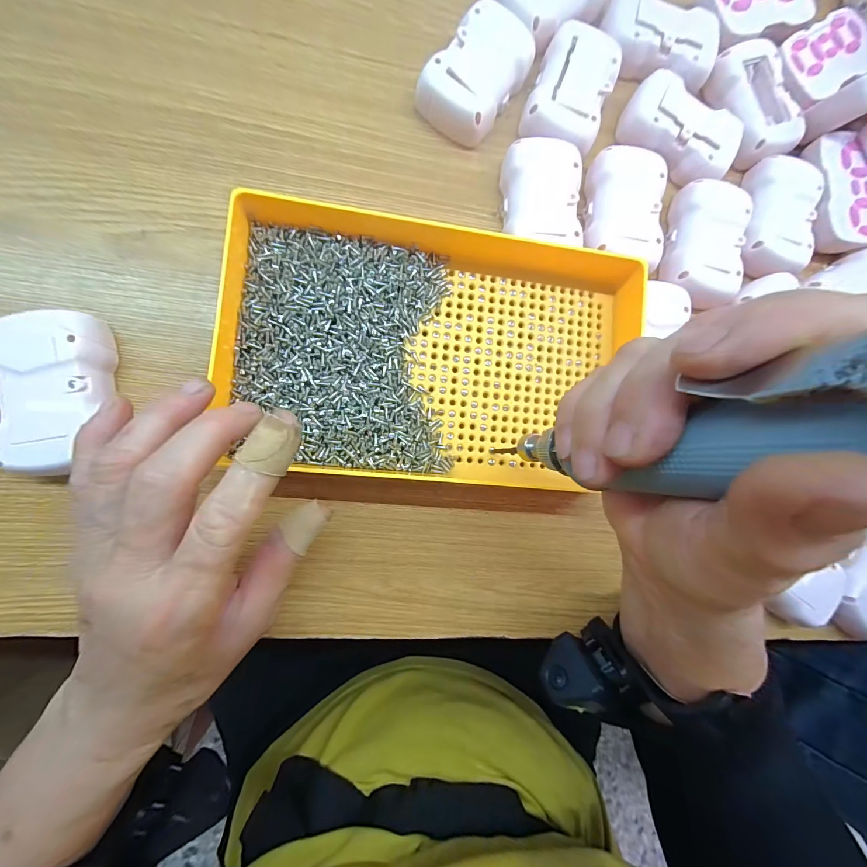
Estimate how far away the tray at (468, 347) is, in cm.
22.9
